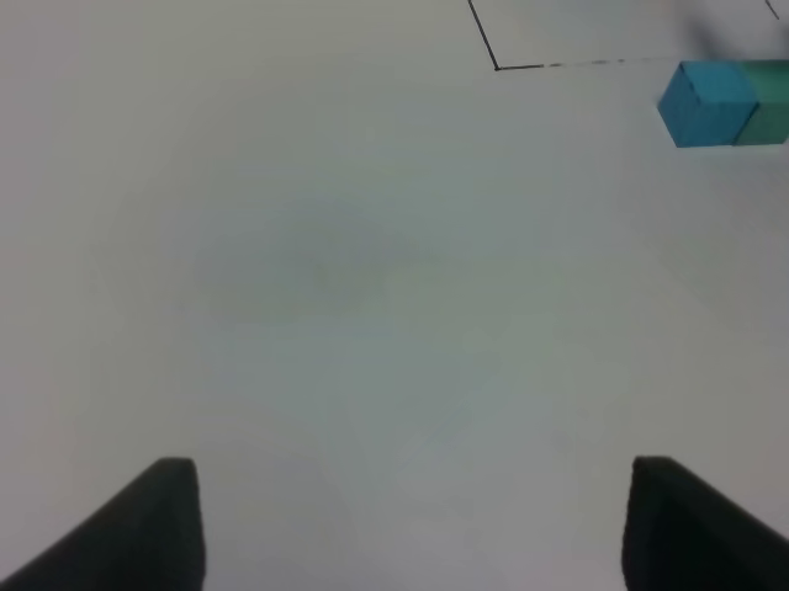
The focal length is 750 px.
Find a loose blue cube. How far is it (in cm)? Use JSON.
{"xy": [708, 104], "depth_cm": 43.8}
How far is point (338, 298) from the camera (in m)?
0.390
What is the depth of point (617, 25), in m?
0.559
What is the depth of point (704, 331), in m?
0.395
